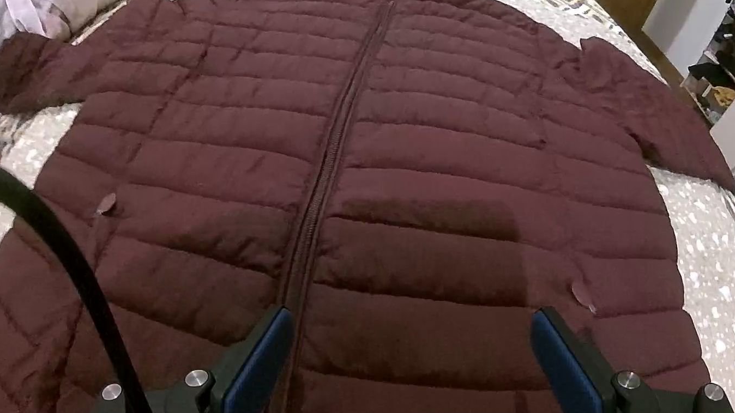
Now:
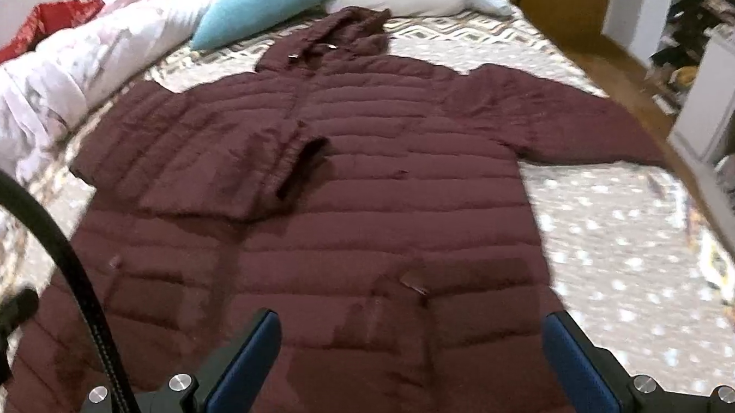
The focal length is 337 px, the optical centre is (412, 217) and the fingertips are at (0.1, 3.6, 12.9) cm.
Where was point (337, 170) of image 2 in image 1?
[464, 119]
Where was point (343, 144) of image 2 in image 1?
[460, 86]
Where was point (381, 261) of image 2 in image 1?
[543, 262]
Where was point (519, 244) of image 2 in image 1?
[665, 260]
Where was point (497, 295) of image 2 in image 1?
[654, 319]
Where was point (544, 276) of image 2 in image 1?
[681, 299]
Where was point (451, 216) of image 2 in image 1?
[606, 213]
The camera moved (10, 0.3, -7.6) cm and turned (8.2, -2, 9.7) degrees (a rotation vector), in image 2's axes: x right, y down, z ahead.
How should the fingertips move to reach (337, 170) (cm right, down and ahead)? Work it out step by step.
Same point in image 1: (464, 119)
Lens distortion: small
Without the rotation = (464, 119) rotated by (-8.2, 2, -9.7) degrees = (461, 161)
Parallax in x = 461 - 337 = 124 px
Pixels from centre = 461 - 412 = 49 px
Depth = (focal length · move right - pixels from centre · move ahead) / parallax = (337 · 10 - 49 · (-7.6)) / 124 = (3370 - (-372.4)) / 124 = 3742.4 / 124 = 30.2 cm
Right of the camera ≈ -6.9 cm
Down from the camera ≈ -4.3 cm
Offset = (right, down, depth) - fingertips = (-6.9, -4.3, 30.2) - (0.1, 3.6, 12.9) = (-7.0, -7.9, 17.3) cm
If I closed now, would that point be between the fingertips? no
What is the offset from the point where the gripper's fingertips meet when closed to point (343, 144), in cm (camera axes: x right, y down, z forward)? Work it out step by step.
Same point in image 1: (460, 86)
Lens distortion: small
Without the rotation = (460, 86) rotated by (-8.2, 2, -9.7) degrees = (452, 131)
Parallax in x = 452 - 343 = 109 px
Pixels from centre = 452 - 412 = 40 px
Depth = (focal length · move right - pixels from centre · move ahead) / parallax = (337 · 10 - 40 · (-7.6)) / 109 = (3370 - (-304)) / 109 = 3674 / 109 = 33.7 cm
Right of the camera ≈ -7.1 cm
Down from the camera ≈ -7.6 cm
Offset = (right, down, depth) - fingertips = (-7.1, -7.6, 33.7) - (0.1, 3.6, 12.9) = (-7.2, -11.2, 20.8) cm
If I closed now, would that point be between the fingertips? no
